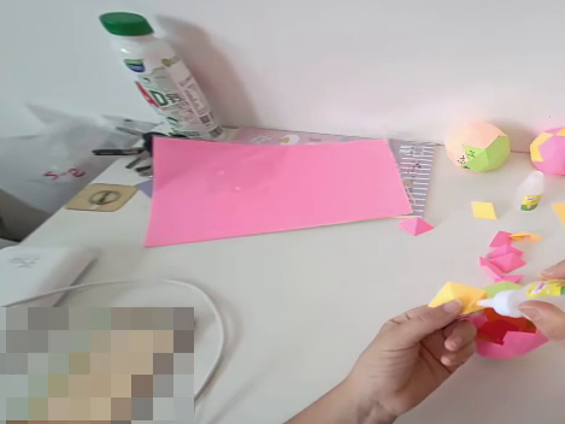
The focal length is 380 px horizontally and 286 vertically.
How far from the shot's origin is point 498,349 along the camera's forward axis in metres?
0.287

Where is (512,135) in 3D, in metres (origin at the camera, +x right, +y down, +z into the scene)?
(0.328, -0.172, 0.551)

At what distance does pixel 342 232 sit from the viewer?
516 millimetres

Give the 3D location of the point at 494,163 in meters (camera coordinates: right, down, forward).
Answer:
(0.271, -0.100, 0.506)

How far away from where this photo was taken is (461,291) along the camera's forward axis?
0.268 m

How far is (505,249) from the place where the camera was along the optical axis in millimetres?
420

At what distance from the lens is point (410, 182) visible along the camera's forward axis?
55.3 cm

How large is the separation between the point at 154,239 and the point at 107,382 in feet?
0.681

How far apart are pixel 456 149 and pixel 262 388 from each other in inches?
16.82

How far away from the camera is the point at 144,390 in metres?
0.449

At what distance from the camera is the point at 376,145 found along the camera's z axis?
24.88 inches

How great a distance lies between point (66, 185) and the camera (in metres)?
0.850

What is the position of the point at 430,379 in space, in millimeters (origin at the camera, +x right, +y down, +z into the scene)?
(95, 168, 274)

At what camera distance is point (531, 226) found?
438 mm
